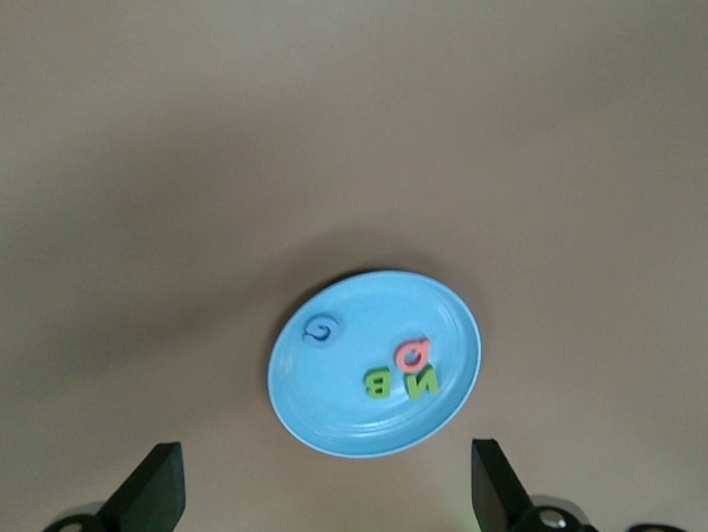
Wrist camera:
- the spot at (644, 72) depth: 40.9cm
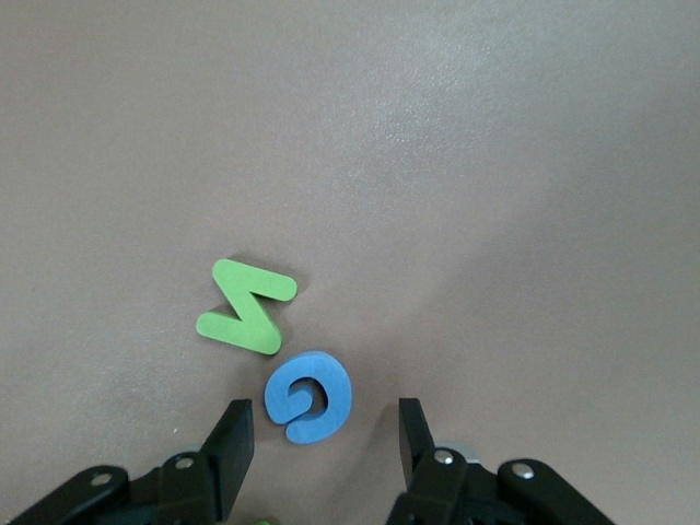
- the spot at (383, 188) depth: 16.6cm
